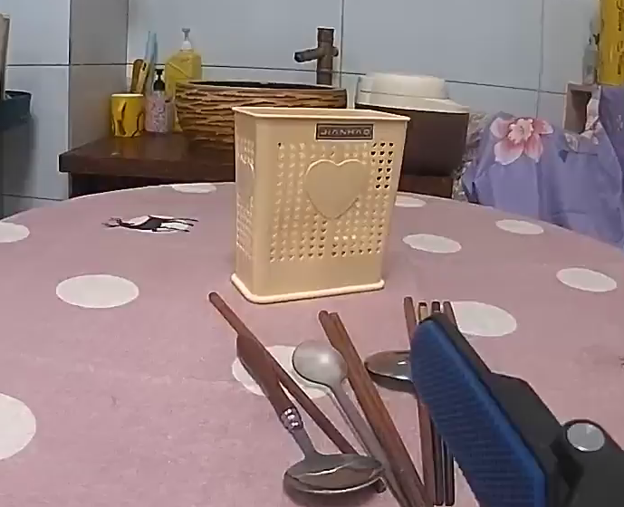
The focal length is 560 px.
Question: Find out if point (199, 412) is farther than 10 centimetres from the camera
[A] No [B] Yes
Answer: B

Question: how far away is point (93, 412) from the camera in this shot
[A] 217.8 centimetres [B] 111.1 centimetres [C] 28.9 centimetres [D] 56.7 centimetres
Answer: C

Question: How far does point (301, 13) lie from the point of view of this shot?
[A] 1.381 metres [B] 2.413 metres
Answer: A

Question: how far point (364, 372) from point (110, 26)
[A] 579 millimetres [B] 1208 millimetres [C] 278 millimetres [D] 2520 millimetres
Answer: B

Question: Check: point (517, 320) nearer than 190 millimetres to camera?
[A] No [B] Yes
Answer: A

